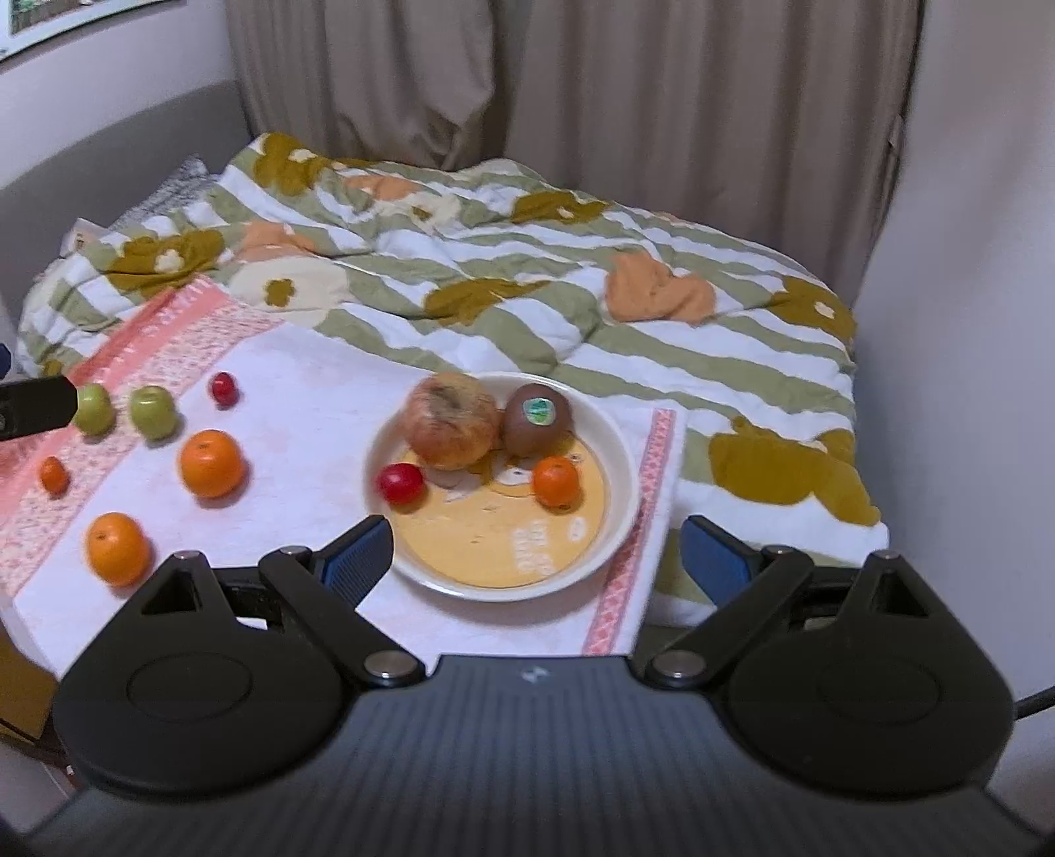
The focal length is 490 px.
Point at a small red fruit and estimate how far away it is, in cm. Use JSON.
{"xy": [401, 483], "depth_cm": 33.3}
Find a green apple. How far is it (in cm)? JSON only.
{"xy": [151, 409], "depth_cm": 35.2}
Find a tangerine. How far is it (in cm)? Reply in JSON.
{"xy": [210, 459], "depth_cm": 32.0}
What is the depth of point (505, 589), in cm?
29.1
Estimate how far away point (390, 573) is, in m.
0.311
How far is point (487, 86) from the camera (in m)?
1.119
